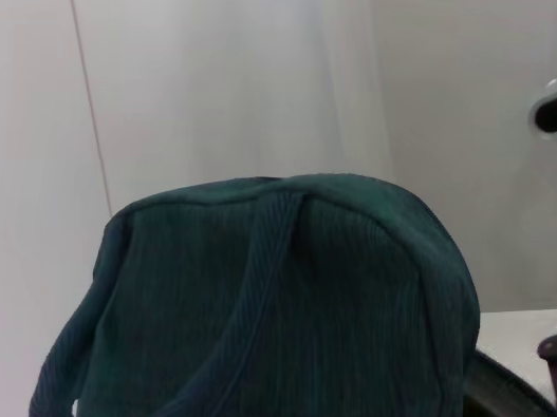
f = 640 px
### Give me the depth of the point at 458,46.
1.56 m

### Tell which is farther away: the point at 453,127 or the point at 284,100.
the point at 453,127

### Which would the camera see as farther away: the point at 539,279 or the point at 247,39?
the point at 539,279

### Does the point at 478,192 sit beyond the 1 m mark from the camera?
yes

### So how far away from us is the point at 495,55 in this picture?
1.54 m

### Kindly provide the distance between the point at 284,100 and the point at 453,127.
0.66 m

